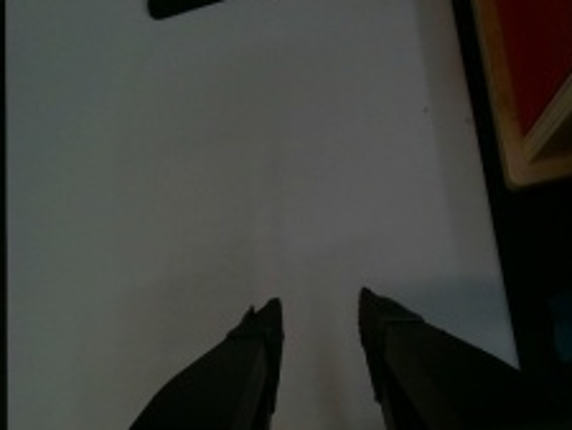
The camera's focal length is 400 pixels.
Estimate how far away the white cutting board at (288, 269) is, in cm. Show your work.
True span ≈ 26.2 cm
Edge pixels: (11, 269), (497, 269)
Apparent span = 497 - 11 = 486 px
Depth = focal length × true span / apparent span = 400 × 26.2 / 486 = 21.6 cm
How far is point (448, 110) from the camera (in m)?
0.205
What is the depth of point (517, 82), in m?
0.190
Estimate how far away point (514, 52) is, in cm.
18.8
